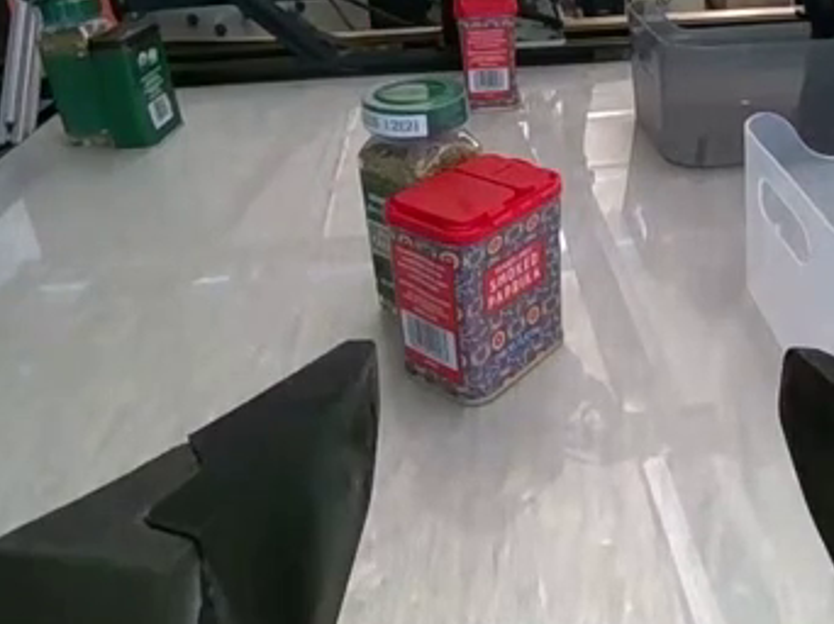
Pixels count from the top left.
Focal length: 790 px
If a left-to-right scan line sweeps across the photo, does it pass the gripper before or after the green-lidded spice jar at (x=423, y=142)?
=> After.
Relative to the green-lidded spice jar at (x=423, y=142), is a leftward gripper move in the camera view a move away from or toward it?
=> Toward.
